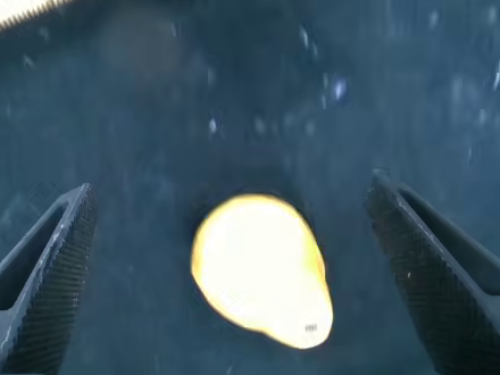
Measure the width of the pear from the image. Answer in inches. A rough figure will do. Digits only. 3
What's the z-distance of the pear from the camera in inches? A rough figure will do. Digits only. 6
